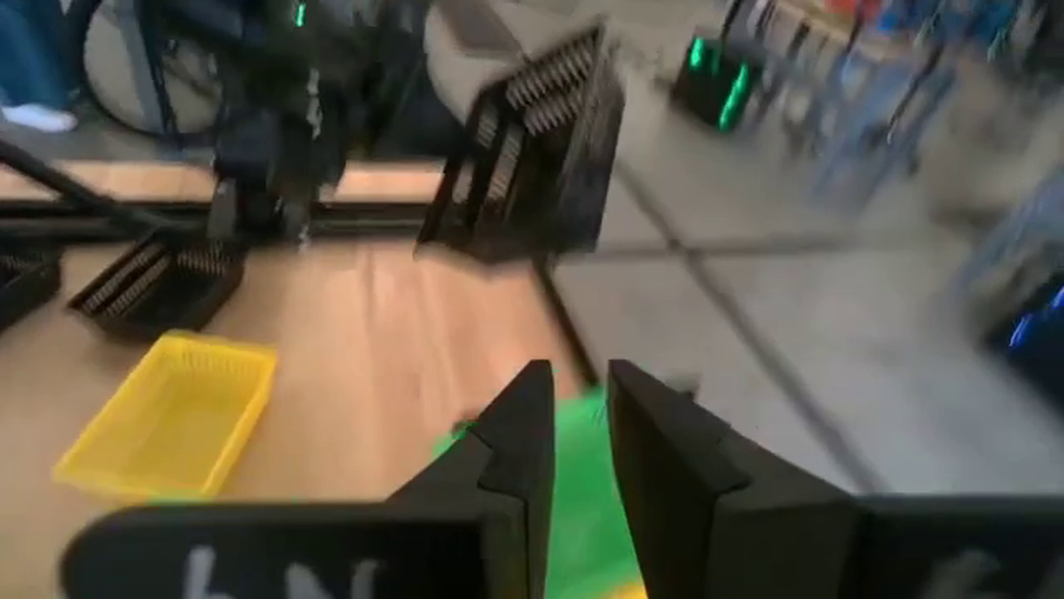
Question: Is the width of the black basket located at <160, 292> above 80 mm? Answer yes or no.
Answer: Yes.

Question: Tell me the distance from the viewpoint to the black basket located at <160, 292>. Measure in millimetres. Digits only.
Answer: 636

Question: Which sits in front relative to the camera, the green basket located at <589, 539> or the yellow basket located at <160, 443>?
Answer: green basket

